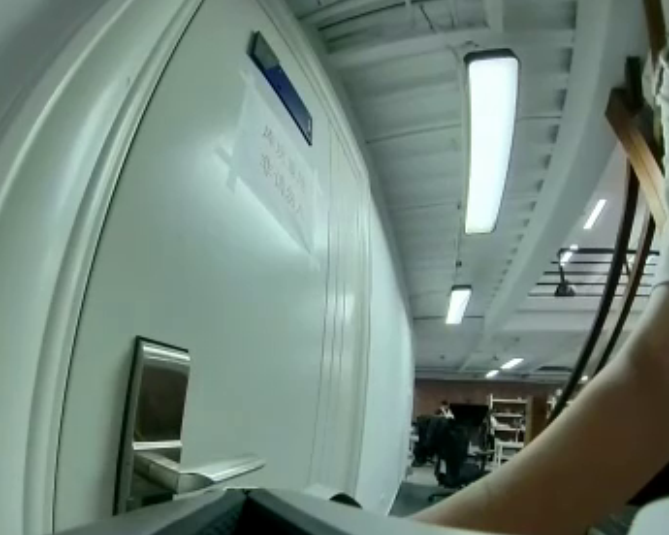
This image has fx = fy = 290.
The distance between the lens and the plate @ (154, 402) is 0.213 m.
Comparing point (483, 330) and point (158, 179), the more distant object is point (483, 330).
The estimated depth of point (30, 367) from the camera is 0.116 m.
